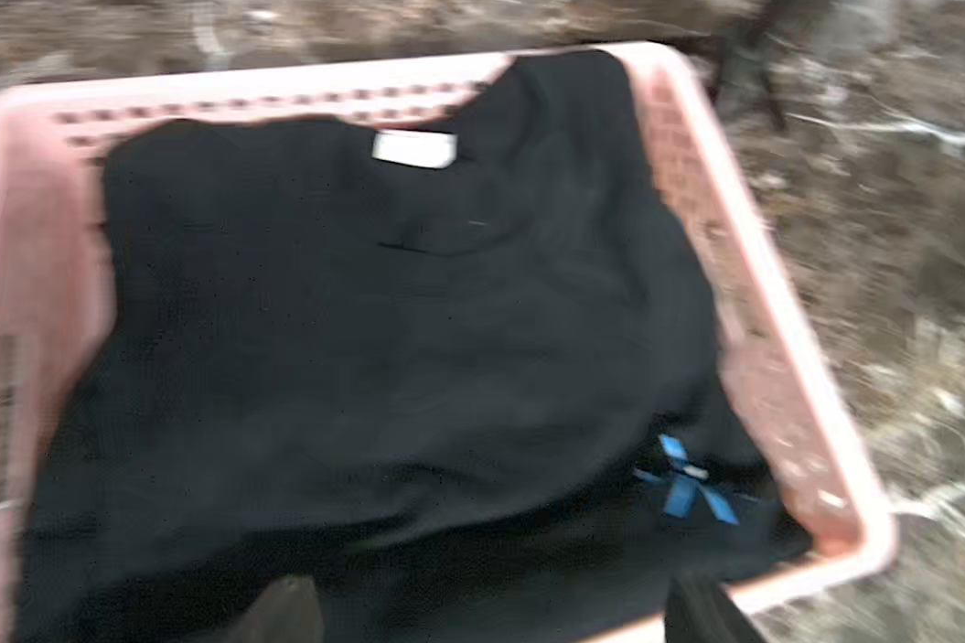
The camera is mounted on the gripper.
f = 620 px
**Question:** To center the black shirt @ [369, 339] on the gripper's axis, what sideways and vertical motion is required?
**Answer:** Shift 5.5cm left and 6.7cm down.

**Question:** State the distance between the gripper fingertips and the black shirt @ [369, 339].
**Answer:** Around 18.8cm, I'd say.

